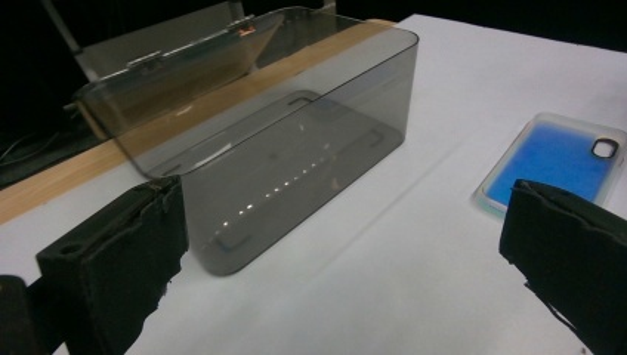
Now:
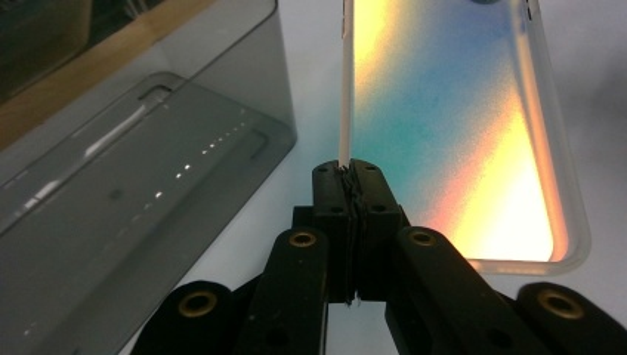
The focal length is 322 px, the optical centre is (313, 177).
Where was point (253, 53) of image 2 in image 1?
[401, 65]
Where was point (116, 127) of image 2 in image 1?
[272, 119]
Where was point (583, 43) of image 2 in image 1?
out of view
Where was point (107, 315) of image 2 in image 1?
[282, 208]
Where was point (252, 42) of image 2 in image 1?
[402, 57]
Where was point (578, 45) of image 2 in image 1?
out of view
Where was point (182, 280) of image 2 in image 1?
[319, 210]
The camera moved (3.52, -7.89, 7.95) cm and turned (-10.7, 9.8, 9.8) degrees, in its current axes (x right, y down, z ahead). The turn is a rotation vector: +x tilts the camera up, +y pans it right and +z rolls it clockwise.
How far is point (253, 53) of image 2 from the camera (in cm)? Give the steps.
Same point in image 1: (401, 65)
Lens distortion: small
Corrected for the turn = (401, 65) rotated by (10.7, -9.8, -9.8) degrees = (323, -13)
Parallax in x = 323 − 253 = 70 px
Pixels from centre = 323 − 313 = 10 px
Depth = (focal length × move right − pixels from centre × move ahead) ÷ parallax = (322 × 3.52 − 10 × 7.95) ÷ 70 = (1133.44 − 79.5) ÷ 70 = 1053.94 ÷ 70 = 15.1 cm
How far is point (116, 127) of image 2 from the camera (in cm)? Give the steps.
Same point in image 1: (272, 119)
Lens distortion: small
Corrected for the turn = (272, 119) rotated by (10.7, -9.8, -9.8) degrees = (195, 64)
Parallax in x = 195 − 116 = 79 px
Pixels from centre = 195 − 313 = -118 px
Depth = (focal length × move right − pixels from centre × move ahead) ÷ parallax = (322 × 3.52 − (-118) × 7.95) ÷ 79 = (1133.44 − (-938.1)) ÷ 79 = 2071.54 ÷ 79 = 26.2 cm
